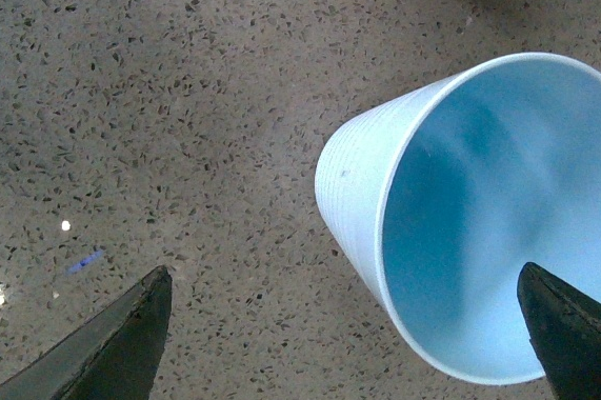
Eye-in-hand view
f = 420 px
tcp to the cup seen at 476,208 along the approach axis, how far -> 2.1 in.
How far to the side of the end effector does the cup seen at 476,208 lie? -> 2.1 in to the right.
